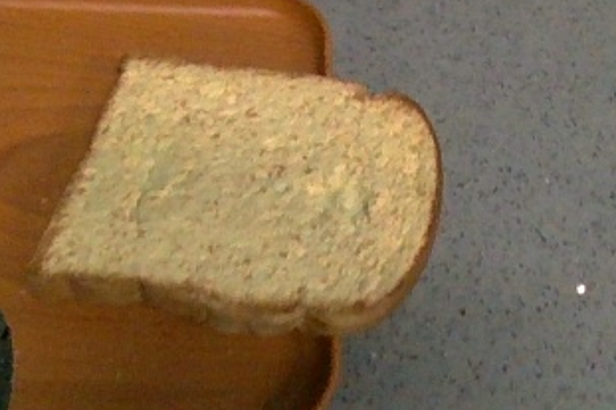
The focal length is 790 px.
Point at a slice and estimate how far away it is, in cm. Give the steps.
Position in the image: (240, 199)
Edges: (81, 166), (433, 233)
Size in pixels = √((433 − 81)² + (233 − 166)²) = 358 px
Actual size ≈ 13.9 cm
Distance = focal length × actual size ÷ size in pixels = 790 × 13.9 ÷ 358 = 30.7 cm
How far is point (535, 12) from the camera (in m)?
0.409
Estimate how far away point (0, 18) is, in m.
0.390
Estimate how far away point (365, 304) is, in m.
0.269
